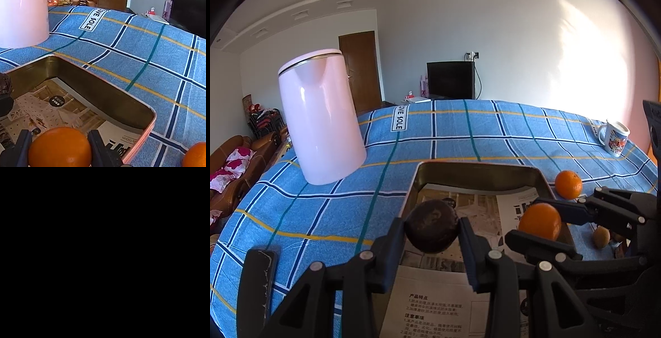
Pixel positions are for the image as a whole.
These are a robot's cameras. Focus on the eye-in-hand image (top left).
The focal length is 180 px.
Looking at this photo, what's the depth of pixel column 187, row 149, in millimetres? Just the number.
185

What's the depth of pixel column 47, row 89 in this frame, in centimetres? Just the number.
22.4

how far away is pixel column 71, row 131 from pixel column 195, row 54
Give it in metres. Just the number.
0.325

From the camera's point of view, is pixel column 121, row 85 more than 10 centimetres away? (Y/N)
Y.

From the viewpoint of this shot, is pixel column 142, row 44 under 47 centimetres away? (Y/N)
Y.

